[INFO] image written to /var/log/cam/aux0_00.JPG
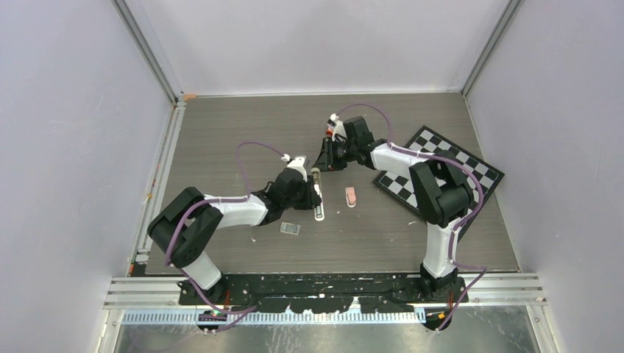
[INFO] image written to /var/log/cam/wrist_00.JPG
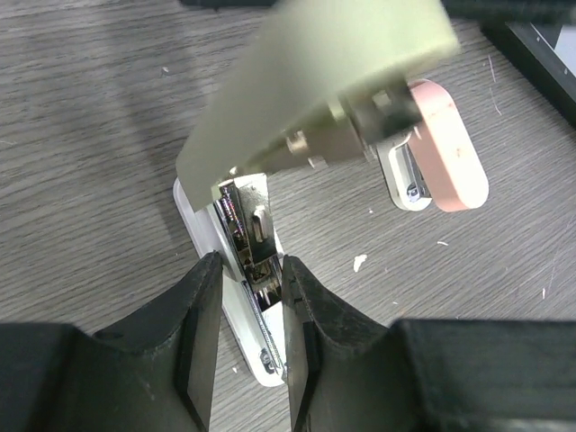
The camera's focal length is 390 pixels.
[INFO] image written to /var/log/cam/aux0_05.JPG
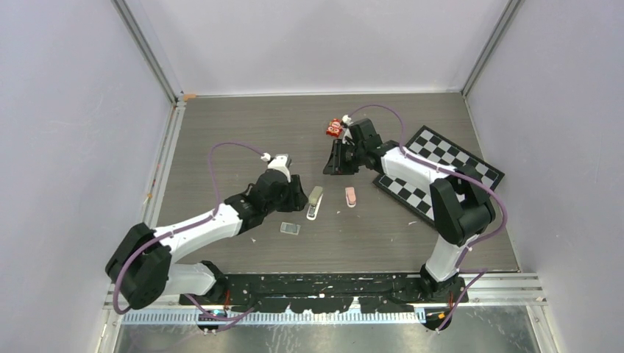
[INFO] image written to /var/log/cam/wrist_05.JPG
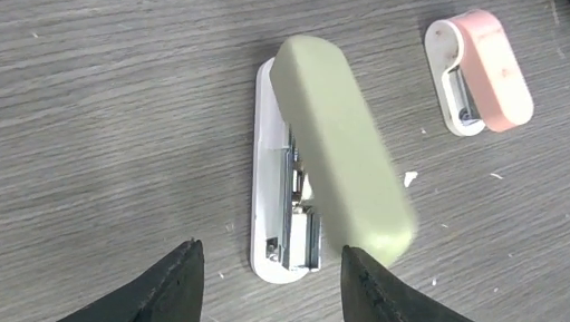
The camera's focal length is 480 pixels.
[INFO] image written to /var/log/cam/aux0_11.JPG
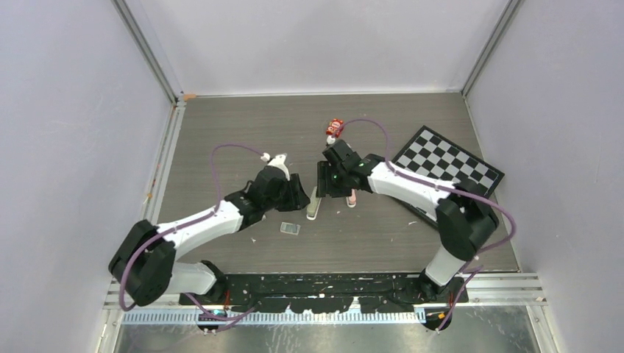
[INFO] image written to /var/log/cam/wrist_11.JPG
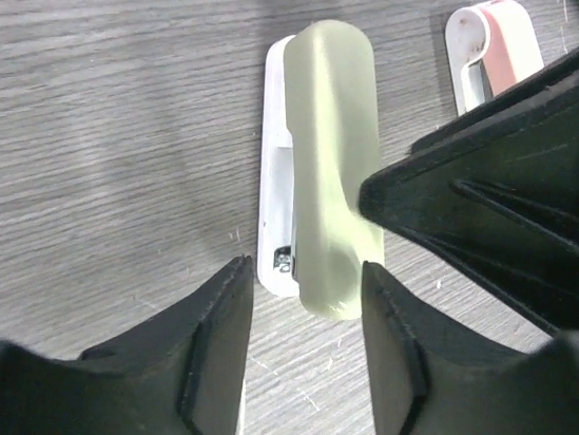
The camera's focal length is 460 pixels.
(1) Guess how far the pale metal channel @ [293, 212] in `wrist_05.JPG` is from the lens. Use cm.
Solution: Close to 22.0 centimetres.
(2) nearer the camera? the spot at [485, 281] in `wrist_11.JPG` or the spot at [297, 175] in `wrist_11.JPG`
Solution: The nearer one is the spot at [485, 281] in `wrist_11.JPG`.
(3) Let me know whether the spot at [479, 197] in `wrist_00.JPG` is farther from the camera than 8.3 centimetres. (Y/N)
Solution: Y.
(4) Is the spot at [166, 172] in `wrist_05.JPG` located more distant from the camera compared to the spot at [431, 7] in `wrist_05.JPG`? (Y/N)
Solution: N.
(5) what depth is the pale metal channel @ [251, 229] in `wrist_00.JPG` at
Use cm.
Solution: Maybe 13.9 centimetres.
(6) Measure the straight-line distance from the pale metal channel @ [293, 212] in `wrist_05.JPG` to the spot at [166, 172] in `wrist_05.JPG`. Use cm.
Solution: Looks like 6.0 centimetres.
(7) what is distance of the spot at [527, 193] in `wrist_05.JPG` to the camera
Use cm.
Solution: 30.4 centimetres from the camera.
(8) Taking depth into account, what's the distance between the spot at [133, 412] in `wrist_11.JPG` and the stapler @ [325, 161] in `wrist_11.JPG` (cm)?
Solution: The distance is about 11.1 centimetres.
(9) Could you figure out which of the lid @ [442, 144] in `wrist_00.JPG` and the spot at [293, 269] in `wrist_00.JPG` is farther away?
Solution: That would be the lid @ [442, 144] in `wrist_00.JPG`.
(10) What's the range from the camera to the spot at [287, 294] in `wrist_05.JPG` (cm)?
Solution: About 23.6 centimetres.
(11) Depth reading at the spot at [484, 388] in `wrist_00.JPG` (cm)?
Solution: 3.2 centimetres from the camera.
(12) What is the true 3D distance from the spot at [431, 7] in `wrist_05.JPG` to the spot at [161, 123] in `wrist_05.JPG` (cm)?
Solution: It comes to 16.3 centimetres.
